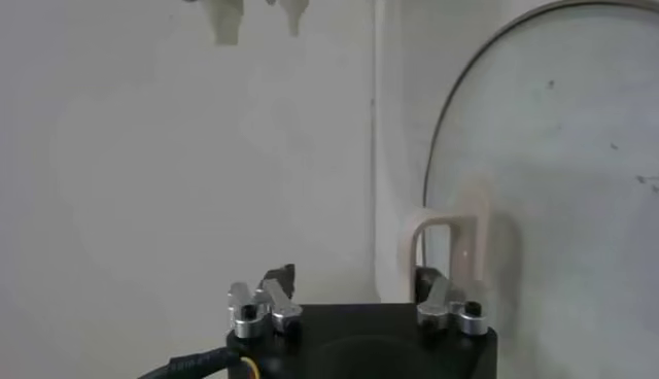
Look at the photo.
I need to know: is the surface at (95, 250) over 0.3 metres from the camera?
yes
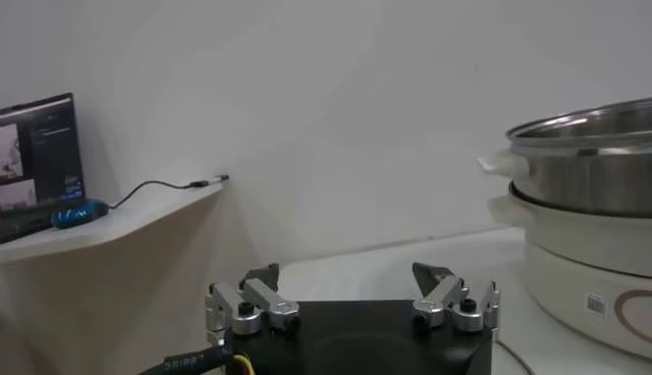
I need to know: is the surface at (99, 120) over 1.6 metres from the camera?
no
